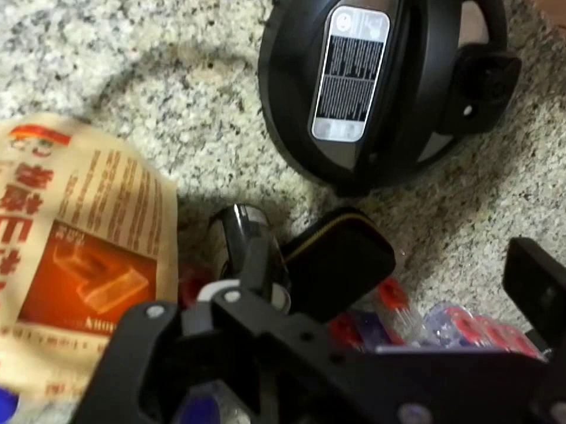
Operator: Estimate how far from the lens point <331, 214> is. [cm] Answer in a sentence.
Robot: The estimated depth of point <331, 214> from the camera is 46.6 centimetres.
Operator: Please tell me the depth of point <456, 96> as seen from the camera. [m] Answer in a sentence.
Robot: In camera coordinates, point <456, 96> has a depth of 0.364 metres.
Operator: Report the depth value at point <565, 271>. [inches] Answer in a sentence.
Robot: Point <565, 271> lies at roughly 4.9 inches from the camera.
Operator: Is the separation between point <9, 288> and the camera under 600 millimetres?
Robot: yes
